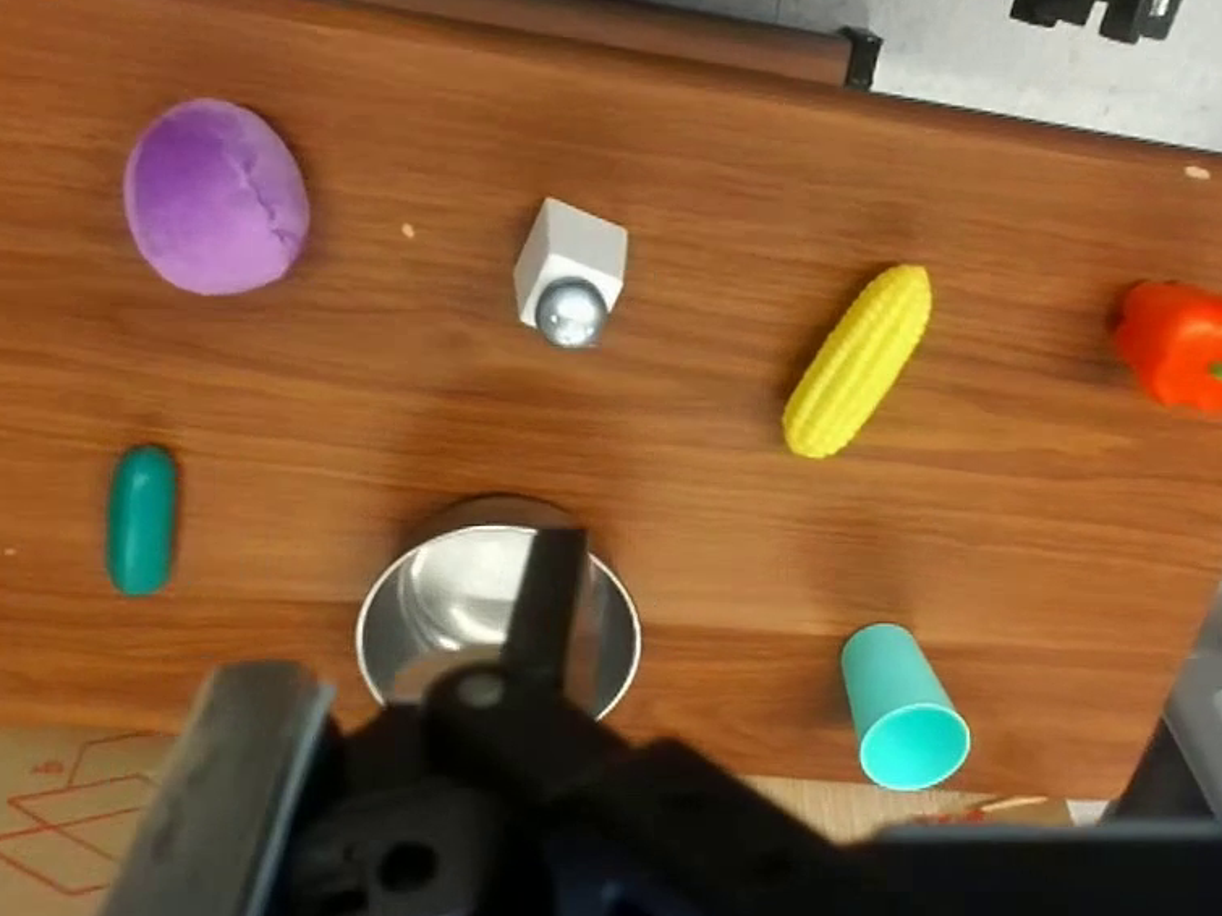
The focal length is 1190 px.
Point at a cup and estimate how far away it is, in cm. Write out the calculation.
Pixel: (910, 727)
Edge pixels: (849, 640), (936, 782)
Span in the image = √((936 − 849)² + (782 − 640)²) = 167 px
Real span ≈ 7.8 cm
Distance = focal length × real span ÷ span in the image = 1190 × 7.8 ÷ 167 = 55.6 cm
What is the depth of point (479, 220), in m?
0.470
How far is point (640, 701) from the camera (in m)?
0.601
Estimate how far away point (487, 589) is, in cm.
55.0
